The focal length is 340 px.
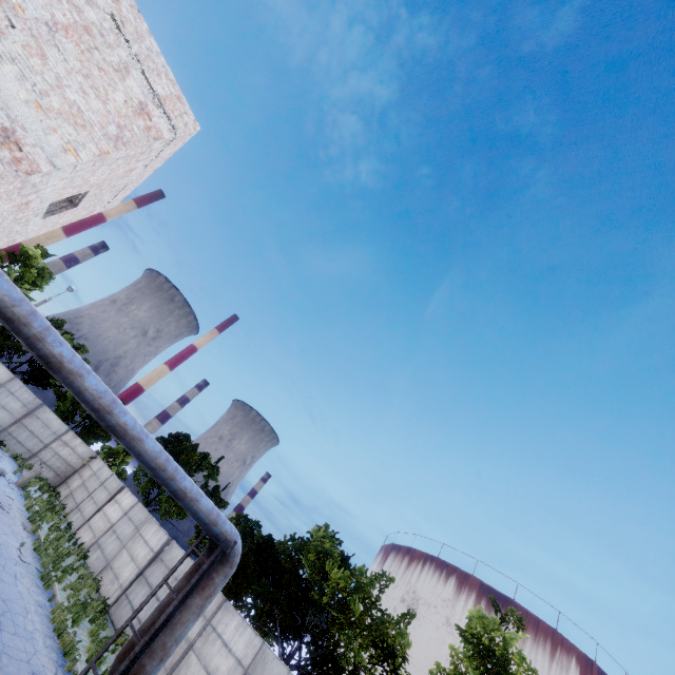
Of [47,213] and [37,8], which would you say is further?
[47,213]

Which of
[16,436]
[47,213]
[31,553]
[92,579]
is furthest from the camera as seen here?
[16,436]

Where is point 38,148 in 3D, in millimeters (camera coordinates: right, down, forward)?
(-7392, -4680, 8344)

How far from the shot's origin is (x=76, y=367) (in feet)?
23.7

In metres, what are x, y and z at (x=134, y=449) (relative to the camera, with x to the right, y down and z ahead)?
(-4.89, 2.71, 8.13)

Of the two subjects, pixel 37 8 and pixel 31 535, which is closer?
pixel 37 8

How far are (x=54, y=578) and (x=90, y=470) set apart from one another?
16.4 meters

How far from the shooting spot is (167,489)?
8.82 metres

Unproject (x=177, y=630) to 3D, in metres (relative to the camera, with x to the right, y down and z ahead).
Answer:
(-4.25, 7.78, 8.97)

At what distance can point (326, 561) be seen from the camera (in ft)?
53.2

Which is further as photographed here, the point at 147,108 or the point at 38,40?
the point at 147,108

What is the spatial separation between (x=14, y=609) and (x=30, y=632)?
0.95 m

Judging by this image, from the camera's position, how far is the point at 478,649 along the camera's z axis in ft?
49.5

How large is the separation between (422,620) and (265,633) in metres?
63.8

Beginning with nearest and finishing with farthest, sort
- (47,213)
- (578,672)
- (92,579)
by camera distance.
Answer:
(47,213) < (92,579) < (578,672)

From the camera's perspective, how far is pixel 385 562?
257 feet

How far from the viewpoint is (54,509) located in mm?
22125

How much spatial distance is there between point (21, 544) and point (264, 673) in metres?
11.7

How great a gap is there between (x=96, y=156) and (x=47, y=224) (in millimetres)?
8302

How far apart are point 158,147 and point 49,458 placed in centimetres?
2951

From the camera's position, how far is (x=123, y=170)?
1185 centimetres

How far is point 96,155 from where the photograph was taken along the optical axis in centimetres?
920

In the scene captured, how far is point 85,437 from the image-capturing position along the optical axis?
32.3 m
